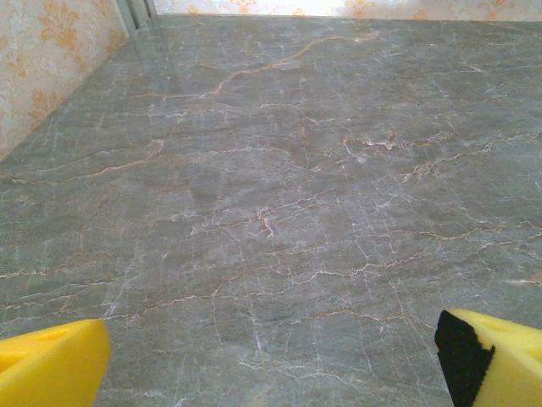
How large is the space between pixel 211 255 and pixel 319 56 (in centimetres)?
23.9

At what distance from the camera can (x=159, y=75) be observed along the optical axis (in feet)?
1.09

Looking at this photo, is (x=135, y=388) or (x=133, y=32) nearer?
(x=135, y=388)

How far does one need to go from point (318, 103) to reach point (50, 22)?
0.29m

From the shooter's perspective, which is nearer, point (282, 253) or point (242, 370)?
point (242, 370)

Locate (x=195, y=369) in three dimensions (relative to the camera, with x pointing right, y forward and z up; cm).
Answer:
(-3.3, 15.5, -7.7)

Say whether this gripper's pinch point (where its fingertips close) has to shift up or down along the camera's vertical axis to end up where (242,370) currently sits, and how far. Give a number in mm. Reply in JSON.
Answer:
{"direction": "down", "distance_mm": 42}

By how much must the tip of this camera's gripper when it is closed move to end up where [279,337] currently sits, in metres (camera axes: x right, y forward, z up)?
(0.005, 0.067, -0.030)

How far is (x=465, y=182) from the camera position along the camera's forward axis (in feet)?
0.70

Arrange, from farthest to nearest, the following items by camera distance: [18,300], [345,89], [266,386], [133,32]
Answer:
[133,32] → [345,89] → [18,300] → [266,386]

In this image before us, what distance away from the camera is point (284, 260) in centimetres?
18.8

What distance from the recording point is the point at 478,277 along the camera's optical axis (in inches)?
6.78

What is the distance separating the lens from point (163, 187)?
0.23m

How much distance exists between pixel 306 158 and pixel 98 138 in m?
0.17

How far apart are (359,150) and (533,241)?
0.379 feet

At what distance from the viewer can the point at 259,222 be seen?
20.6 centimetres

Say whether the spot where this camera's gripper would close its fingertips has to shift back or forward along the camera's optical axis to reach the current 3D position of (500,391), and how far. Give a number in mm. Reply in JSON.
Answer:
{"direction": "back", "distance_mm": 25}

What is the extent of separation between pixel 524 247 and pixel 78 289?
24.9cm

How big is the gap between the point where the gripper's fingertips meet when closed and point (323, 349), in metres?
0.07

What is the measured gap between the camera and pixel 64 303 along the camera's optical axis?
0.18m

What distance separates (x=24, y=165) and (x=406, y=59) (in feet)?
1.13

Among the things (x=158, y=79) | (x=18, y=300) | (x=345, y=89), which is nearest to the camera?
(x=18, y=300)

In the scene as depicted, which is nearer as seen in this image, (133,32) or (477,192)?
(477,192)

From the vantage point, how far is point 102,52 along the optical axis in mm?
401

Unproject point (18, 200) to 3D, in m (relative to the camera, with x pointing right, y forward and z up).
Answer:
(-0.177, 0.235, 0.003)

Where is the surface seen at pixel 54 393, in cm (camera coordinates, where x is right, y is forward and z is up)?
(-4.7, 7.3, -4.2)

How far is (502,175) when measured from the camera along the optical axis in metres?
0.21
